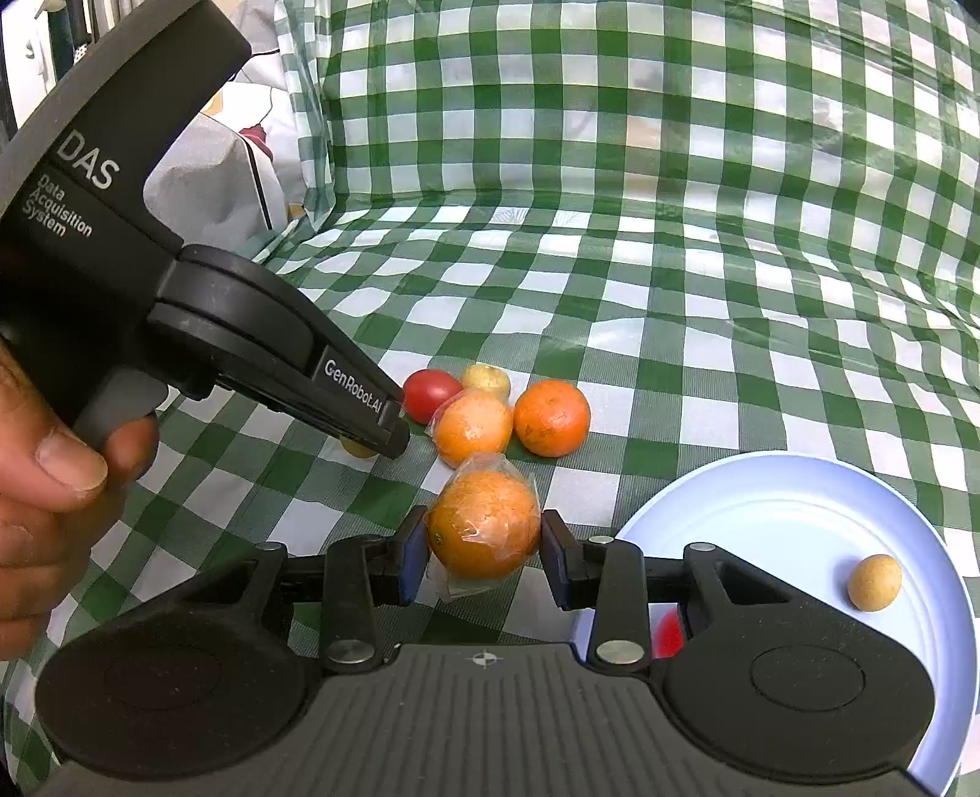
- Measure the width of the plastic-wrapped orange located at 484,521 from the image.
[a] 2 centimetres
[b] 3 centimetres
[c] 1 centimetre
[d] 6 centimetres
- [b] 3 centimetres
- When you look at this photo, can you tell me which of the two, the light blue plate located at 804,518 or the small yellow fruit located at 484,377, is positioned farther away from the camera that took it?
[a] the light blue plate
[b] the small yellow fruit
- [b] the small yellow fruit
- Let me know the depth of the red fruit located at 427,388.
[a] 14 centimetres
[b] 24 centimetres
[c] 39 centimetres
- [b] 24 centimetres
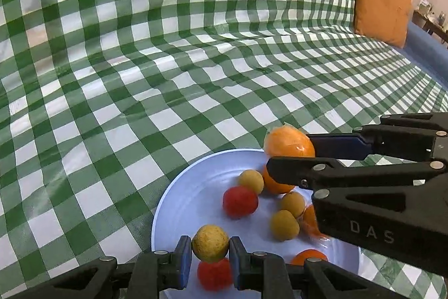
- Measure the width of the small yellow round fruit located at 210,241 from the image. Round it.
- 2 centimetres
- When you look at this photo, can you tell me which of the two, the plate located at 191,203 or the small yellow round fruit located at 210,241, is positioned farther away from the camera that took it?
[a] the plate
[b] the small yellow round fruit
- [a] the plate
